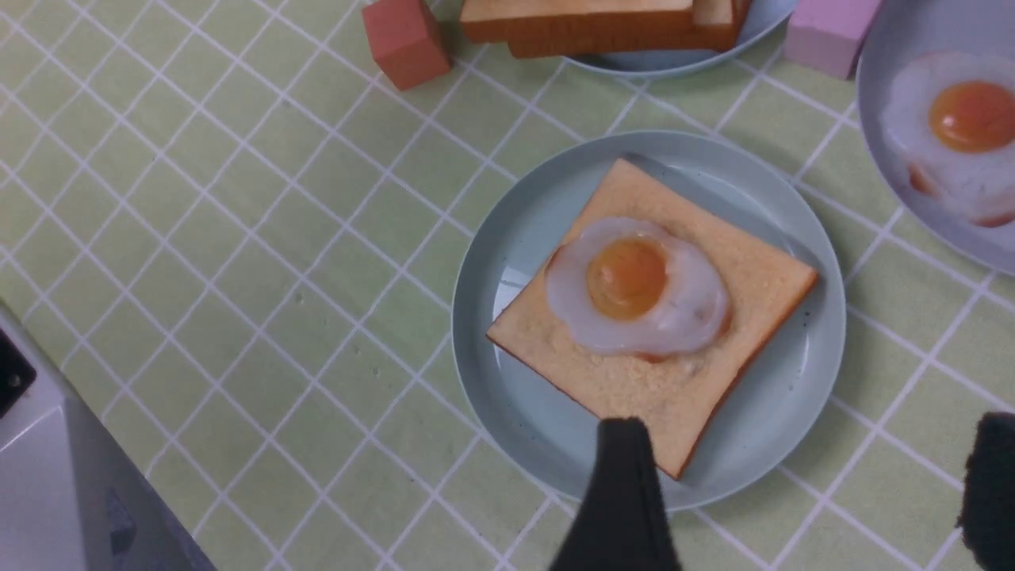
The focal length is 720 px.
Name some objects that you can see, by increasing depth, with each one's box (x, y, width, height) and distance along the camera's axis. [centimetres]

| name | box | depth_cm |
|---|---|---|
| bread slice | [487, 159, 331, 320] | 33.1 |
| gray plate | [452, 132, 393, 377] | 33.4 |
| fried egg | [881, 52, 134, 176] | 33.8 |
| fried egg | [546, 217, 184, 144] | 34.0 |
| gray plate | [568, 0, 229, 79] | 36.5 |
| red block | [362, 0, 88, 90] | 40.2 |

